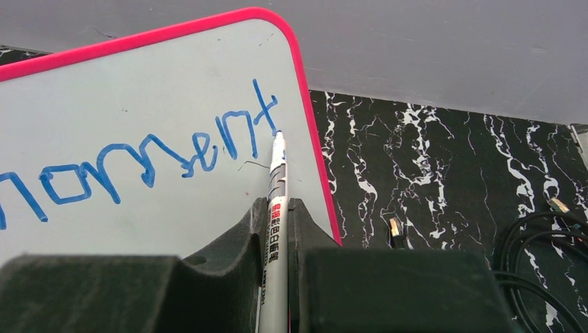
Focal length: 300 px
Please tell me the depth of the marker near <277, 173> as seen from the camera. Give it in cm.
~16.1 centimeters

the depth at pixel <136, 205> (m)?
~0.162 meters

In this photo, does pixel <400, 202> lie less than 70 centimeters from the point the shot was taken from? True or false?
true

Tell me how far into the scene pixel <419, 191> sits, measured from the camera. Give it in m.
~0.404 meters

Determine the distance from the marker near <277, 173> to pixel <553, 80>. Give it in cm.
~49.0 centimeters

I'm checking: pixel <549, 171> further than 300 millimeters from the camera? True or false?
true

